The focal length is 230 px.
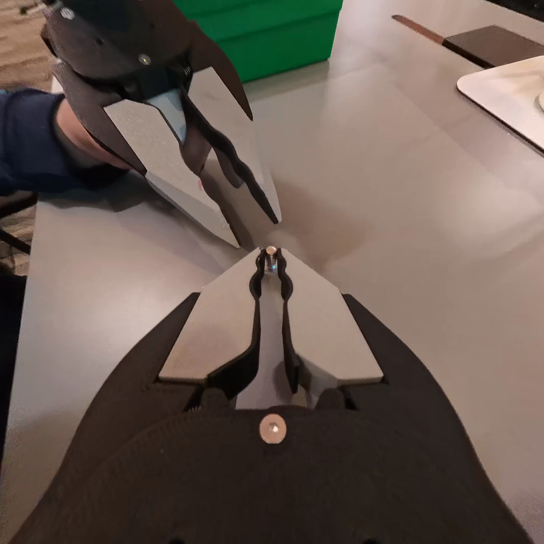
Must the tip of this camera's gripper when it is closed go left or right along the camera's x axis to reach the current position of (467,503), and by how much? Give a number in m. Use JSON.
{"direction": "right", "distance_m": 0.035}

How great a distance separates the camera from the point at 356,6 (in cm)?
43.9

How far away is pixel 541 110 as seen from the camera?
258mm

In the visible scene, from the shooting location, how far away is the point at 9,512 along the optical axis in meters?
0.130

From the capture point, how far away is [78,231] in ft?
0.730

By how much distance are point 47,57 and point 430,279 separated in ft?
12.526

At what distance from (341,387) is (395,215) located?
0.193 metres

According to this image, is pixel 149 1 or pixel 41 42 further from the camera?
pixel 41 42

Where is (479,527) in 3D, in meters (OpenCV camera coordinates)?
(0.034, 0.042, 0.038)

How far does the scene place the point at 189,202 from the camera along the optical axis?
5.16 inches

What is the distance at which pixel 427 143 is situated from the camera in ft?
0.823

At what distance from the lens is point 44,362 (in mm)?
167

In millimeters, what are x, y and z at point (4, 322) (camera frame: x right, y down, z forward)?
(-270, 51, 230)

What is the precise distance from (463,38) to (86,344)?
0.632 meters

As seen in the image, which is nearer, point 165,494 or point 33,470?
point 165,494

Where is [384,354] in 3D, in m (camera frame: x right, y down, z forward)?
(0.035, 0.025, 0.070)

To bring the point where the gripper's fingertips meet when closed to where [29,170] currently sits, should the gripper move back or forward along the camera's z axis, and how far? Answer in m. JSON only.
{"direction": "forward", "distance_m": 0.068}

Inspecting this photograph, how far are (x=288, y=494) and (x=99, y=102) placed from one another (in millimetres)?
183

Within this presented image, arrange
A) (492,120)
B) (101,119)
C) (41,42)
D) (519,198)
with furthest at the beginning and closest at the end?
(41,42) > (492,120) > (519,198) > (101,119)

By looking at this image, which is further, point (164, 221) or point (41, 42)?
point (41, 42)

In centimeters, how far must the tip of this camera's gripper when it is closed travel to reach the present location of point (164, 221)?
13.0

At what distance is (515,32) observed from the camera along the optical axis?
354 millimetres

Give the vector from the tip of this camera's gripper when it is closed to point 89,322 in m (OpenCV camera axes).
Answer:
(-0.143, 0.054, 0.026)

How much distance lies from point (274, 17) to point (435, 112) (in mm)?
227

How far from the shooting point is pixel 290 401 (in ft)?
0.481

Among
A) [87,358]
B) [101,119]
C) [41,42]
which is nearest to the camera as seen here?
[101,119]

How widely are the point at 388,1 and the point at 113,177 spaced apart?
60.9cm
